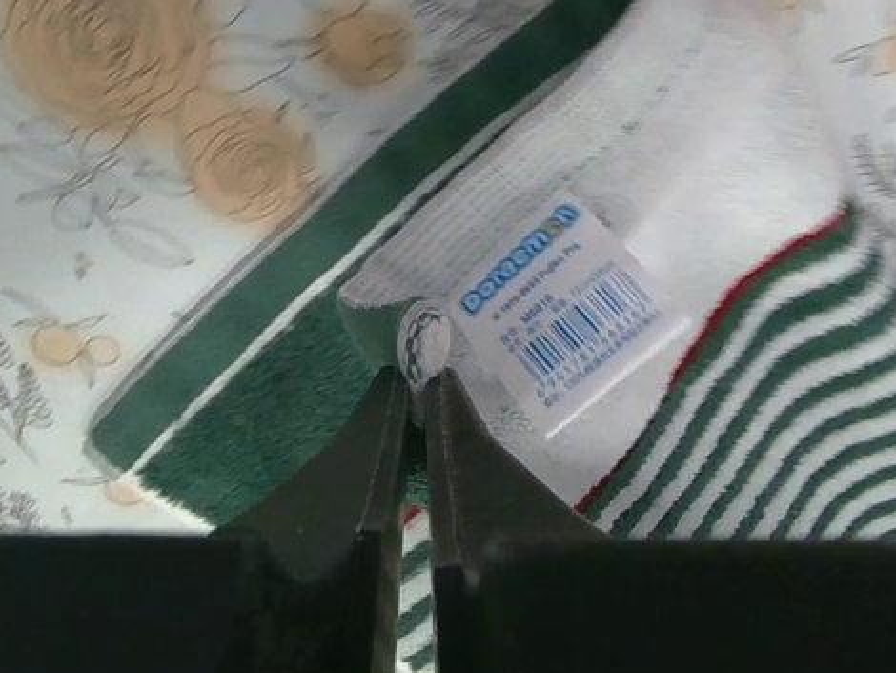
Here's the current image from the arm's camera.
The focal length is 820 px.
the label at (x=565, y=317) breadth (cm) = 3
camera range to the label at (x=565, y=317) (cm) = 16
